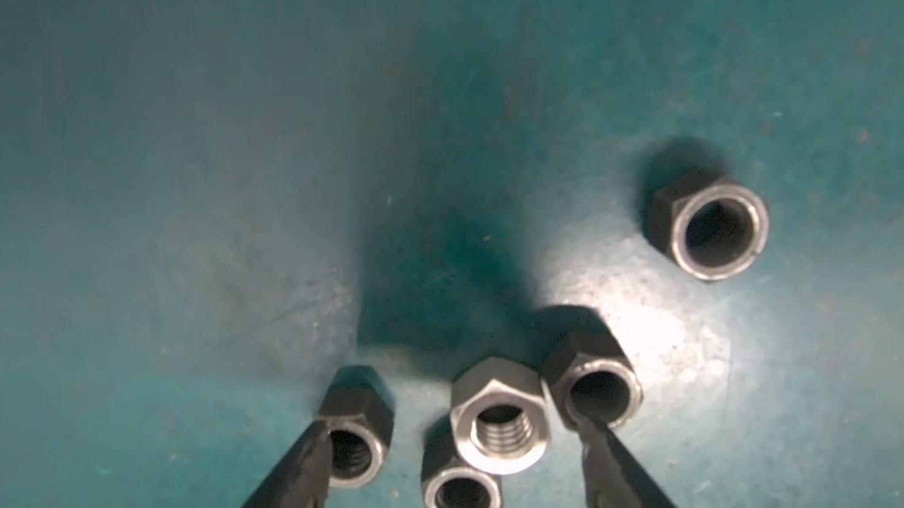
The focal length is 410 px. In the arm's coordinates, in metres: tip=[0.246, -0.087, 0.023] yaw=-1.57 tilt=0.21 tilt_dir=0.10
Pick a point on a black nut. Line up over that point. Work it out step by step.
Black nut: at (462, 493)
Spot straight below the gripper: (452, 427)
Error right in the picture ~ 0.003 m
Error up in the picture ~ -0.025 m
Picture right, in the arm's axes = (cos(yaw), sin(yaw)) = (cos(-1.57), sin(-1.57)) = (0.001, -1.000)
Picture up, in the arm's axes = (-sin(yaw), cos(yaw)) = (1.000, 0.001)
Move = error right * picture right + error up * picture up = 0.003 * (0.001, -1.000) + (-0.025) * (1.000, 0.001) = (-0.025, -0.003) m
Target = tip + move = (0.246, -0.087) + (-0.025, -0.003) = (0.221, -0.090) m
Distance to move = sqrt((-0.025)**2 + (-0.003)**2) = 0.025 m
Already lined up (within 0.02 m)? 0.025 >= 0.02, so no
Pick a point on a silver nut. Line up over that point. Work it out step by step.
Silver nut: at (499, 414)
Spot straight below the gripper: (452, 427)
Error right in the picture ~ 0.013 m
Error up in the picture ~ -0.003 m
Picture right, in the arm's axes = (cos(yaw), sin(yaw)) = (cos(-1.57), sin(-1.57)) = (0.001, -1.000)
Picture up, in the arm's axes = (-sin(yaw), cos(yaw)) = (1.000, 0.001)
Move = error right * picture right + error up * picture up = 0.013 * (0.001, -1.000) + (-0.003) * (1.000, 0.001) = (-0.003, -0.013) m
Target = tip + move = (0.246, -0.087) + (-0.003, -0.013) = (0.243, -0.100) m
Distance to move = sqrt((-0.003)**2 + (-0.013)**2) = 0.013 m
Already lined up (within 0.02 m)? 0.013 < 0.02, so yes
